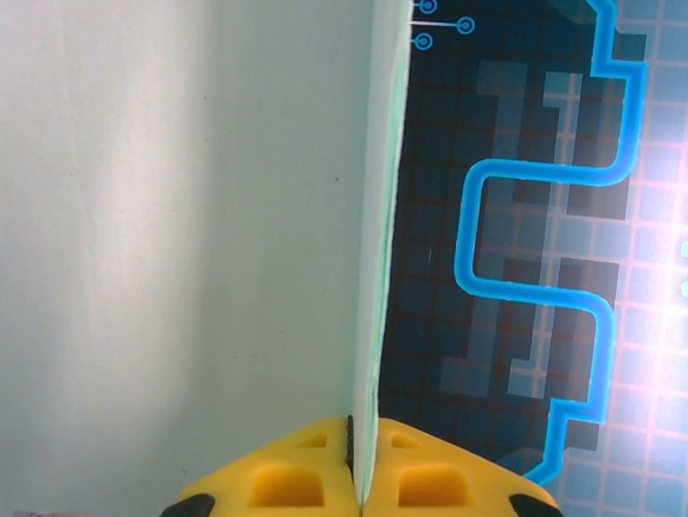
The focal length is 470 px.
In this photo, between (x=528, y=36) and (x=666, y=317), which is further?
(x=528, y=36)

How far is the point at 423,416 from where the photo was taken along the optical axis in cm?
44.1

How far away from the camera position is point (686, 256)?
16.27 inches

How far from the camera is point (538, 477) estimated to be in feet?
1.384

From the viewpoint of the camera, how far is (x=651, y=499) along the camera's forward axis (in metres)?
0.406

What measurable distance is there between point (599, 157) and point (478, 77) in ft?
0.449

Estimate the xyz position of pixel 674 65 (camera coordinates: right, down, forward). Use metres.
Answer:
(0.306, -0.178, 0.424)

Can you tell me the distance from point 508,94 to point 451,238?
5.89 inches

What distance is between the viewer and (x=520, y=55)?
1.464 feet

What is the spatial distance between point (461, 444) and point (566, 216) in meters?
0.238

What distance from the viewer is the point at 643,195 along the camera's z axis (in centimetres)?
42.2

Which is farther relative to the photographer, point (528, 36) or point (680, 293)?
point (528, 36)

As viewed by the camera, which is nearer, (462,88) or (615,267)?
(615,267)

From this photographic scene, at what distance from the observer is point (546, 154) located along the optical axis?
1.434ft

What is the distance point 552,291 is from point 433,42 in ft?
0.879

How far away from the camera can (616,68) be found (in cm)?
43.2

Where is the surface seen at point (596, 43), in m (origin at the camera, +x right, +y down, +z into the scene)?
(0.239, -0.204, 0.436)
